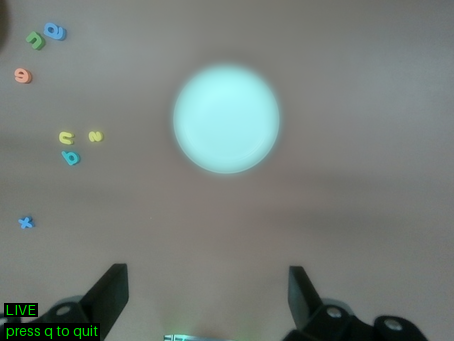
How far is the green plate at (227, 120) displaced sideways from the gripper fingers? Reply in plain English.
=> It comes to 12mm to the right.
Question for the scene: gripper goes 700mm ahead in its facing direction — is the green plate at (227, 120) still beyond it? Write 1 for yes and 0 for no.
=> 0
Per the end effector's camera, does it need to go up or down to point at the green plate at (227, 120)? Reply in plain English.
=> Up from the camera's view.
